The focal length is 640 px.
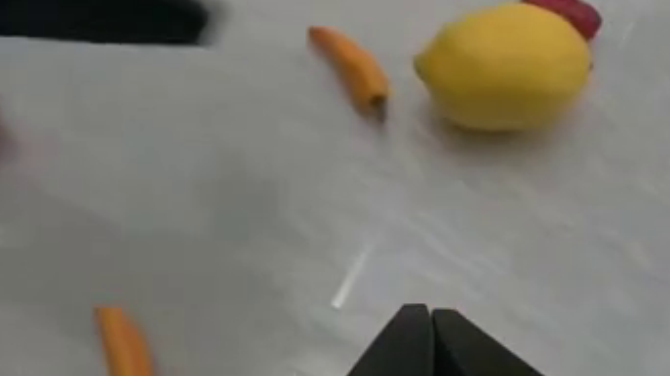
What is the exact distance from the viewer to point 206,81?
1.002 feet

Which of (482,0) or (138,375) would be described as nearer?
(138,375)

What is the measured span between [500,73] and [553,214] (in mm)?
62

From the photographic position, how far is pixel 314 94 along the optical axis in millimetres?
297

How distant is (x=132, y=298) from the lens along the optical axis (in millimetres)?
251

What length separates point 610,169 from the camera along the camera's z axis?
0.880 feet

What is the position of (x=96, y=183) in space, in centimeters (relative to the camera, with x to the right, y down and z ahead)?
(-10.2, -0.2, 28.0)

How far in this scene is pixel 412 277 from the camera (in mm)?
249

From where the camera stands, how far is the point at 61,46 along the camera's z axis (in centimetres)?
32.1

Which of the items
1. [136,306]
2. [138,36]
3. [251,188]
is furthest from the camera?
[251,188]

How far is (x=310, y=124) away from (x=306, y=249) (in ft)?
0.204

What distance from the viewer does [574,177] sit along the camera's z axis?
267mm

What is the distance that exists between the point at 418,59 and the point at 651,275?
0.422ft

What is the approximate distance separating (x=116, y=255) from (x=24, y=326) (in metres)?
0.042

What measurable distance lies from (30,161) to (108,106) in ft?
0.136

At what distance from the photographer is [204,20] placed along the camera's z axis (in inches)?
5.72

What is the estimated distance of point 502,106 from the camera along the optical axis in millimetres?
252

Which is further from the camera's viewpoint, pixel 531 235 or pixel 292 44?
pixel 292 44

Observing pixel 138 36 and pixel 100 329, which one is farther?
pixel 100 329

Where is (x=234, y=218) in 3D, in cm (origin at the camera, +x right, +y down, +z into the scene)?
(-4.1, 1.3, 26.7)

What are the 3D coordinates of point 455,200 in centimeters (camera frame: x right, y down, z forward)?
(5.1, 0.6, 26.5)

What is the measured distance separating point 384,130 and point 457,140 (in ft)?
0.107

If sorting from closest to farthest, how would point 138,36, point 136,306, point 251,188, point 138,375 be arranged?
1. point 138,36
2. point 138,375
3. point 136,306
4. point 251,188
